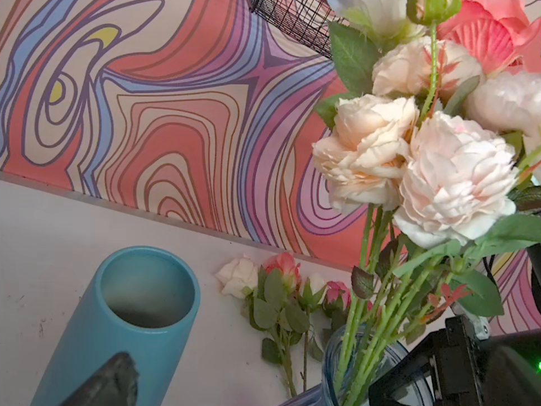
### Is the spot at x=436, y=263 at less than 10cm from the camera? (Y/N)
N

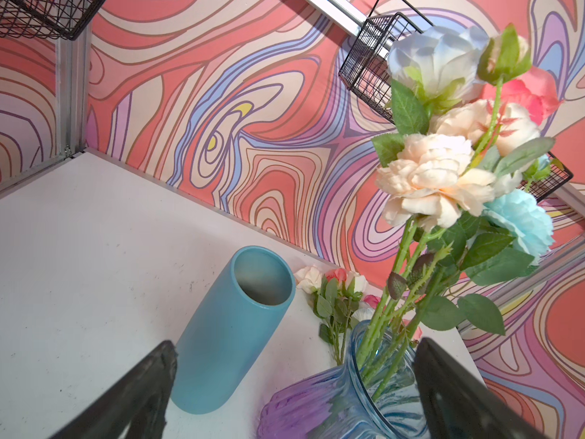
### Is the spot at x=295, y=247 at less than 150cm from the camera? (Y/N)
Y

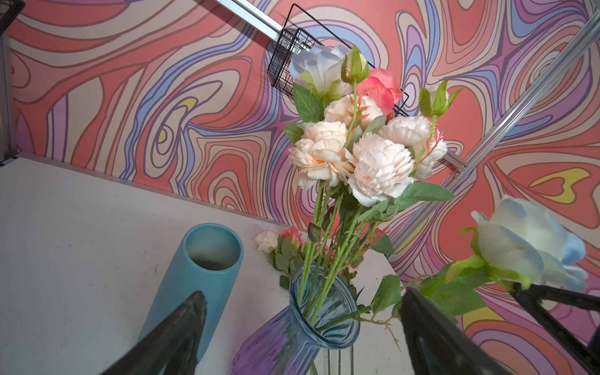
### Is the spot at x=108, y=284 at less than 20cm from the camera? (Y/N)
N

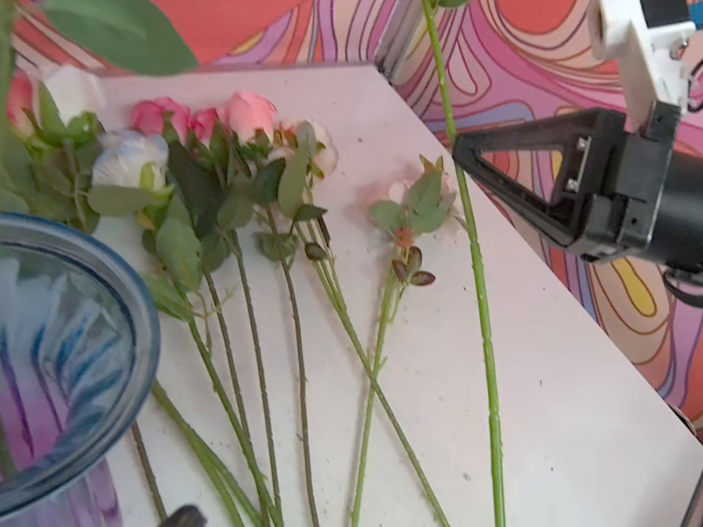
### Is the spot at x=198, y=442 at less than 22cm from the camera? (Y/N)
N

